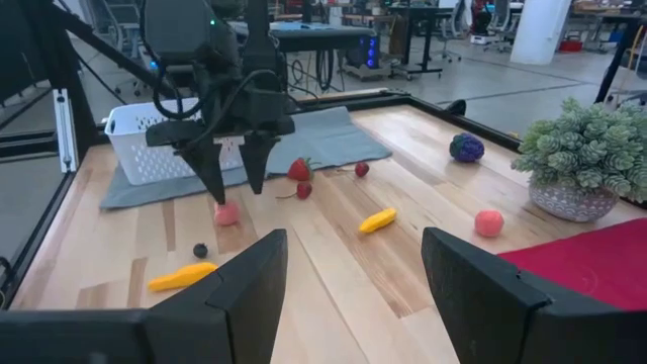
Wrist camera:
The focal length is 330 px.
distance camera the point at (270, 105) 0.358 meters
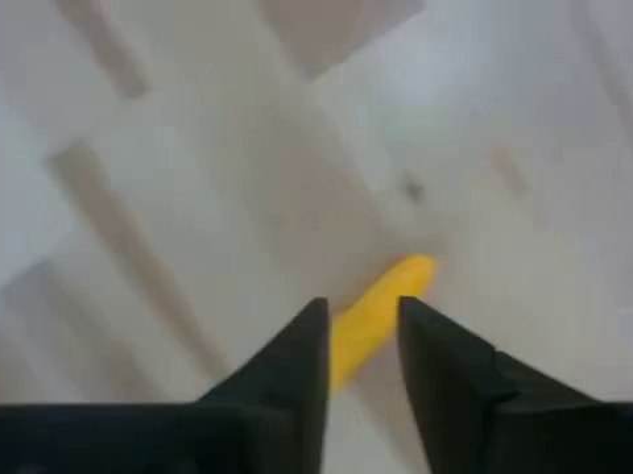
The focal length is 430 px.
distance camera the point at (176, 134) 0.139 meters
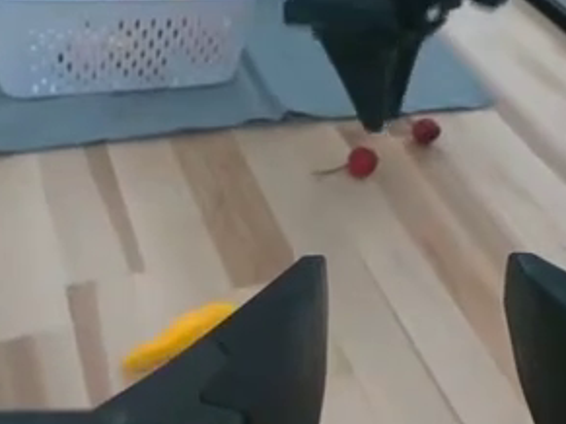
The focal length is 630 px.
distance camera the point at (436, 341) 0.378 meters
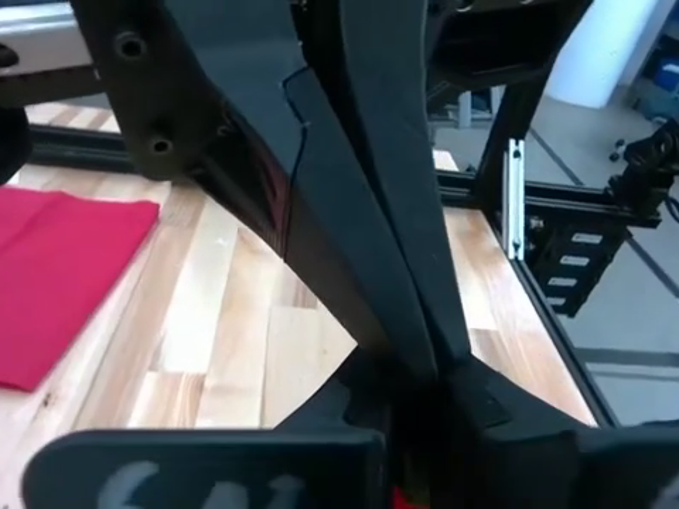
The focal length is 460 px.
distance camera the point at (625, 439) 0.034 meters
